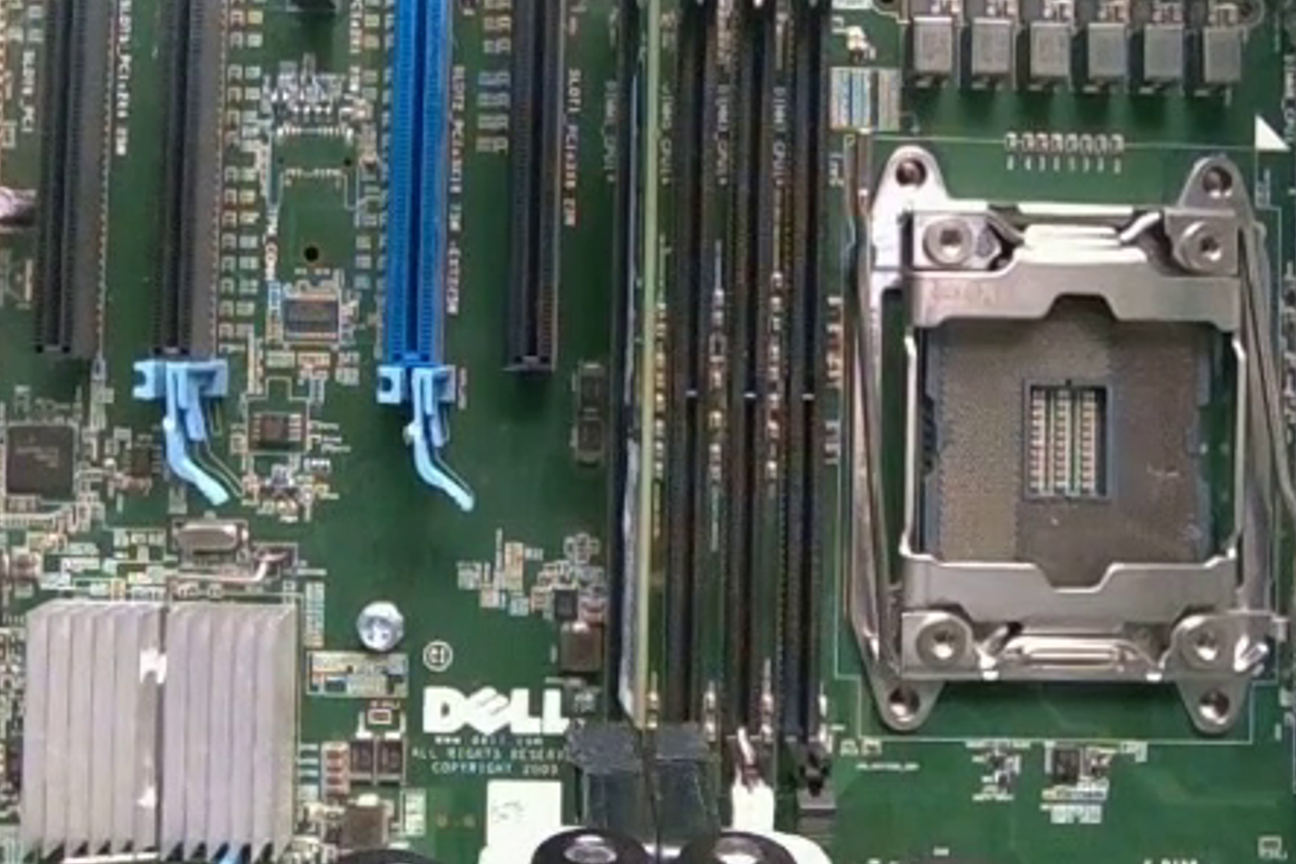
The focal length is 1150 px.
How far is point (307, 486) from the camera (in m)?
0.205
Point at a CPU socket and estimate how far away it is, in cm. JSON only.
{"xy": [1072, 439], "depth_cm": 20.6}
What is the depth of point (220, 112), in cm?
20.7
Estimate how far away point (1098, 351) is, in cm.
20.5
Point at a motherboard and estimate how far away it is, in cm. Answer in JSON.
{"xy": [328, 573], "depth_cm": 20.5}
